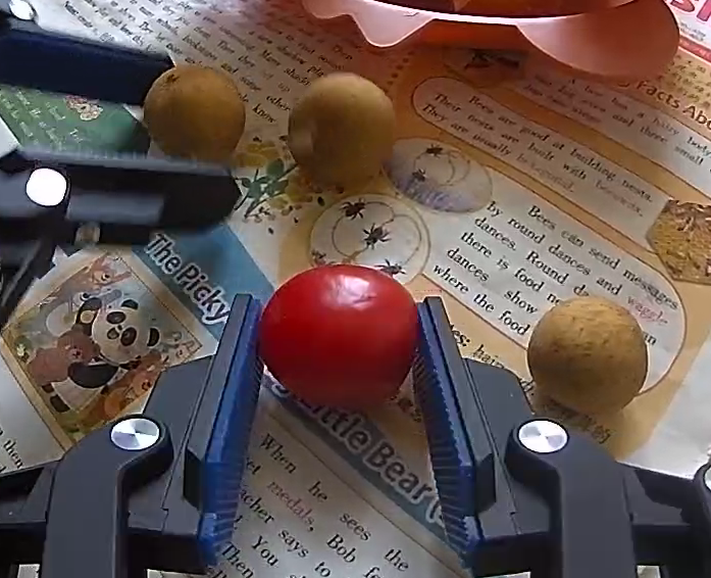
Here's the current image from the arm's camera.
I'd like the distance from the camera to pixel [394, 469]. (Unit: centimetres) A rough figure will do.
12

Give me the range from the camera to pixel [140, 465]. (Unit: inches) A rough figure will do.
3

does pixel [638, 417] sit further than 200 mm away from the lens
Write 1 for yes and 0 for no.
0

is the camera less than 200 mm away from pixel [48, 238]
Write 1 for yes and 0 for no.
1

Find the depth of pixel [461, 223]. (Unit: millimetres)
148

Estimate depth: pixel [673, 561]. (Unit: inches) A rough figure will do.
3

